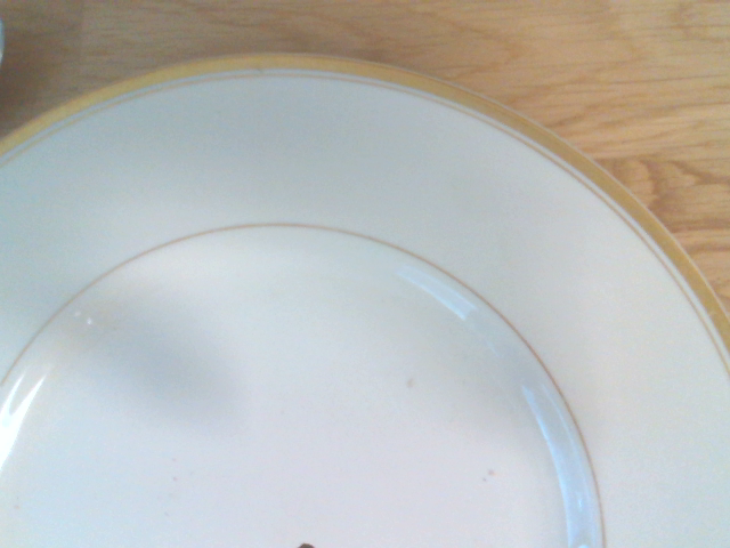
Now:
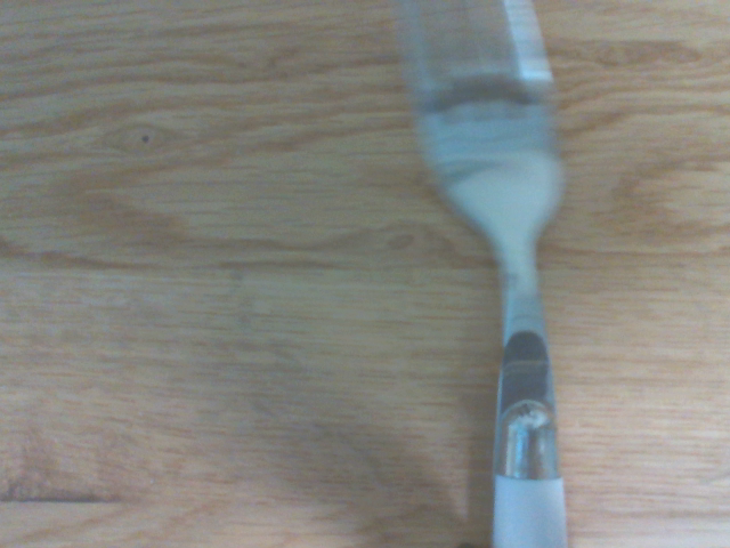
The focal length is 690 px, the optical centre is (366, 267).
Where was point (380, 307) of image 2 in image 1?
out of view
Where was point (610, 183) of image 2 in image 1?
out of view
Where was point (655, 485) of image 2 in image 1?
out of view
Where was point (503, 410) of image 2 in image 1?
out of view
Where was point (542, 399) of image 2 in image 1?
out of view
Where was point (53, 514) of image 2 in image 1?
out of view
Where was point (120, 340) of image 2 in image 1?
out of view
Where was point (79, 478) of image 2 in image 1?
out of view
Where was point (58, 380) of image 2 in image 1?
out of view
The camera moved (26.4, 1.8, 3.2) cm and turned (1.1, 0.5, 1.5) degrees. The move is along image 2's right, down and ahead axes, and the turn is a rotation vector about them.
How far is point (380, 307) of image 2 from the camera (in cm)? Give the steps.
Same point in image 1: out of view, so can't triangulate
Estimated depth: about 15.2 cm
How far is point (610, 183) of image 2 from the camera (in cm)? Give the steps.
Same point in image 1: out of view, so can't triangulate
Estimated depth: about 15.2 cm
